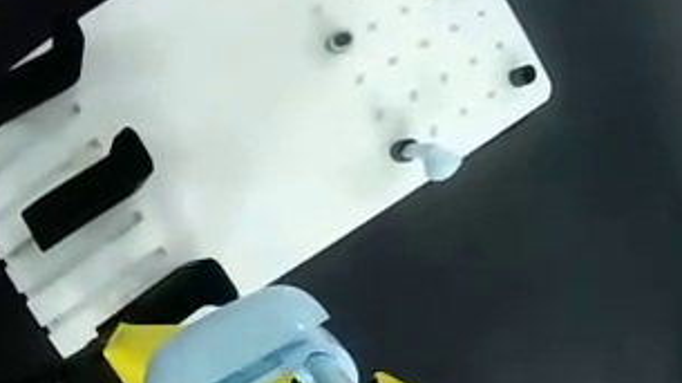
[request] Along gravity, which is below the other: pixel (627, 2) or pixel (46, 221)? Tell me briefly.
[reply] Pixel (627, 2) is lower.
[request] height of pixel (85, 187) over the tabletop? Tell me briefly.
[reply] Its height is 0.027 meters.
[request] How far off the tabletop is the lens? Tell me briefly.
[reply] It's 0.225 meters up.
